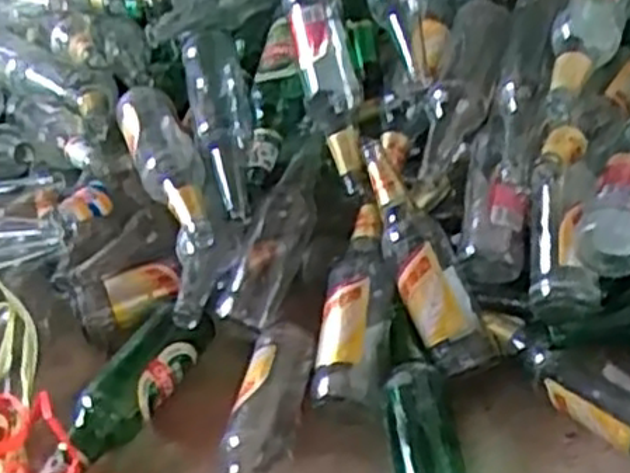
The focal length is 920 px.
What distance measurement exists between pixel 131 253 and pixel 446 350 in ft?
1.317

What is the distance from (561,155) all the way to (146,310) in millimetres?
480

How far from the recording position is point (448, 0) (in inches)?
44.28

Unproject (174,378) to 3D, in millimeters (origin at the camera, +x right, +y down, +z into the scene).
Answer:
(-148, 149, 975)

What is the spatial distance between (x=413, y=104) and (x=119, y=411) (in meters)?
0.482

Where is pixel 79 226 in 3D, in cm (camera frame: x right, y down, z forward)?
(-27.8, -1.2, 109.3)

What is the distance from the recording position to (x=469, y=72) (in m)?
1.096

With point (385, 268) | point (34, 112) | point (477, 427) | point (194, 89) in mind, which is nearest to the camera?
point (477, 427)

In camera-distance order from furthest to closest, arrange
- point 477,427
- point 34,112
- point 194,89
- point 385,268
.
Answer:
point 34,112, point 194,89, point 385,268, point 477,427

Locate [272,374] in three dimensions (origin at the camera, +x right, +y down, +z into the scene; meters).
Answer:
(-0.043, 0.140, 0.943)

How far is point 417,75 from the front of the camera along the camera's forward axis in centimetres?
108.4

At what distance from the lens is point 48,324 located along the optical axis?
3.678 feet

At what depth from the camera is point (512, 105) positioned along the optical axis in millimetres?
990

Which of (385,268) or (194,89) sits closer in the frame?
(385,268)

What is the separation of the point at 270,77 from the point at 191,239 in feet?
0.924

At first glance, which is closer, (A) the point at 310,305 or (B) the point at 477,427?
(B) the point at 477,427

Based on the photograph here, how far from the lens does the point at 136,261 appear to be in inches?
43.59

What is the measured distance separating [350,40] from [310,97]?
0.083 meters

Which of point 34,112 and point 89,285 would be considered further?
point 34,112

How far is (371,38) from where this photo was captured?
3.692ft

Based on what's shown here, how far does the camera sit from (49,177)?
1.169m

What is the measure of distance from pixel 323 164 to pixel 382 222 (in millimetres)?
168

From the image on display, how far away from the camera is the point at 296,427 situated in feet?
3.004
